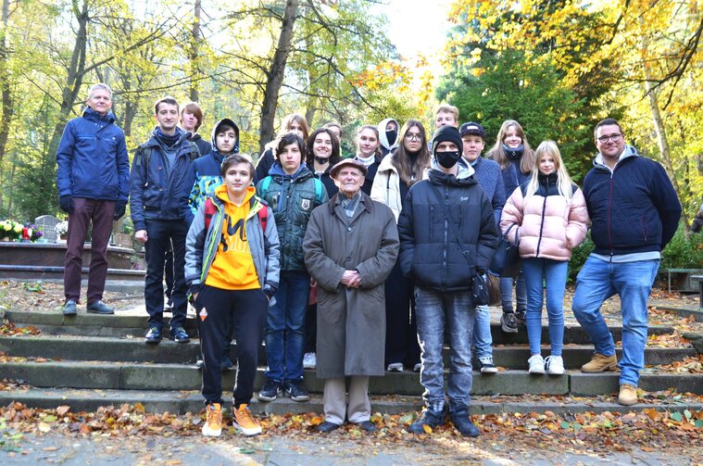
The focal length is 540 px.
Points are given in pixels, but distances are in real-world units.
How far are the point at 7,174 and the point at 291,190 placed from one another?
94.7 feet

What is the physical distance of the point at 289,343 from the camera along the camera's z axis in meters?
4.68

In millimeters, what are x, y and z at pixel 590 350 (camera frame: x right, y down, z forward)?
(2476, 1219, 5551)

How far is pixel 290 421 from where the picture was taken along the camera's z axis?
4.54 m

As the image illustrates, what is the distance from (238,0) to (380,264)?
12.7 m

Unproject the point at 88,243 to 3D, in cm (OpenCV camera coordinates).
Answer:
(-582, 23, 1186)

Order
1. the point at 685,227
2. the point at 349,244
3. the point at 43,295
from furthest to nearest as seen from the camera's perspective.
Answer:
the point at 685,227 > the point at 43,295 > the point at 349,244

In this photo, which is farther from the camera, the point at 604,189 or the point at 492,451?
the point at 604,189

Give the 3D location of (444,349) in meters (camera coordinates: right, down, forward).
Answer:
(0.95, 1.20, 5.51)

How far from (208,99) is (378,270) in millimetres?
21955

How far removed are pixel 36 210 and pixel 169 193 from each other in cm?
1386

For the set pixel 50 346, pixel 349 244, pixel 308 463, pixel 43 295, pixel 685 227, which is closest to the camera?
pixel 308 463

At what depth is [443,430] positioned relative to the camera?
14.5ft

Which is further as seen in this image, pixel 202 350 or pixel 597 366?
pixel 597 366

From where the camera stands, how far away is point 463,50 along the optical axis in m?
17.0

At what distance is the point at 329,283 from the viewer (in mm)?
4359

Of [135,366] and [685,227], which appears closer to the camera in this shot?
[135,366]

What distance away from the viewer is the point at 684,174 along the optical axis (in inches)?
894

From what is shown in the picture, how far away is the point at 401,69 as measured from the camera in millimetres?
13016

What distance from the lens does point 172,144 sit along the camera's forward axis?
216 inches

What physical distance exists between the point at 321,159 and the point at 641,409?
12.2ft

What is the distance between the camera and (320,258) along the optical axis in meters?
4.43

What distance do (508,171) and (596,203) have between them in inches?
42.4
